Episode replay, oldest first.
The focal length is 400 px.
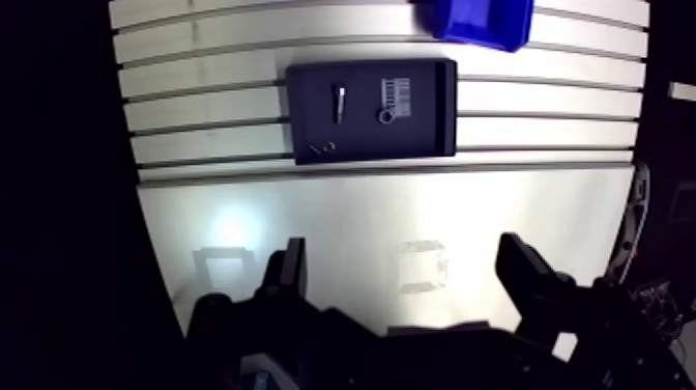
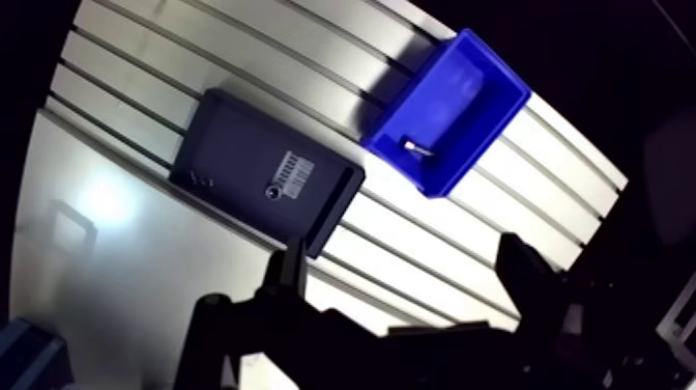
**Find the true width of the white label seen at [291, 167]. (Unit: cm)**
About 3.6 cm

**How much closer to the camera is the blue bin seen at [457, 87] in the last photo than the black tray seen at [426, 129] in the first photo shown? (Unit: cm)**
6.7 cm

